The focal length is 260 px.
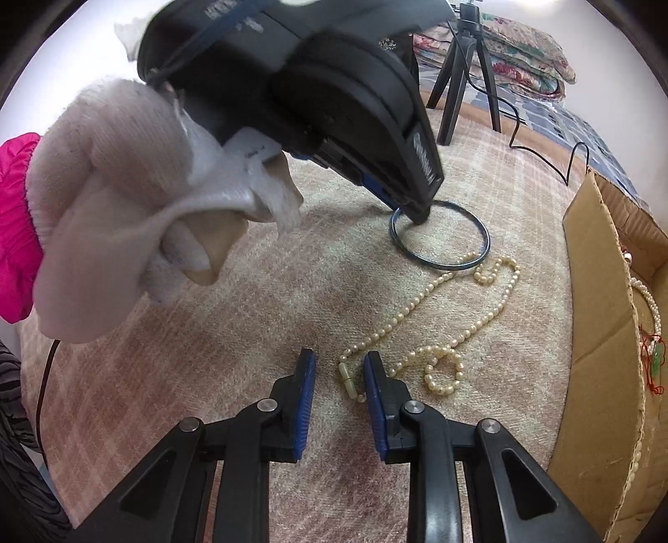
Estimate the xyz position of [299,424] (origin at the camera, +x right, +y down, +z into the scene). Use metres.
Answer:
(-0.012, 0.043, 0.073)

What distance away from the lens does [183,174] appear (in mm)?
60

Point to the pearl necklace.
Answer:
[483, 319]

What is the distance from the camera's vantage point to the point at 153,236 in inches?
2.60

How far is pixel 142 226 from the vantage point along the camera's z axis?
6.1 centimetres

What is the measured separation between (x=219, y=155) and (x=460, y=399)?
5.50 inches

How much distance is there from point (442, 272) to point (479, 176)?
12.8 cm

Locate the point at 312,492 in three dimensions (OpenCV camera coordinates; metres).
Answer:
(-0.010, 0.090, 0.088)

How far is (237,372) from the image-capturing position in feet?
0.39

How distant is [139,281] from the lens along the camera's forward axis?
7.2cm

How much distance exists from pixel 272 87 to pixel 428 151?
5.4 centimetres

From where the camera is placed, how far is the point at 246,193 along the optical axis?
0.248 feet

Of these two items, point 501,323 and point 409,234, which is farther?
point 409,234

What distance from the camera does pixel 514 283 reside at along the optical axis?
5.27 inches

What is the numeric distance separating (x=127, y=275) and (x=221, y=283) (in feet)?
0.27

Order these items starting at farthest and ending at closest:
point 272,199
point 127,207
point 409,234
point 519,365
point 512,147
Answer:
point 512,147
point 409,234
point 519,365
point 272,199
point 127,207

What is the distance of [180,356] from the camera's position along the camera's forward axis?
0.411 feet
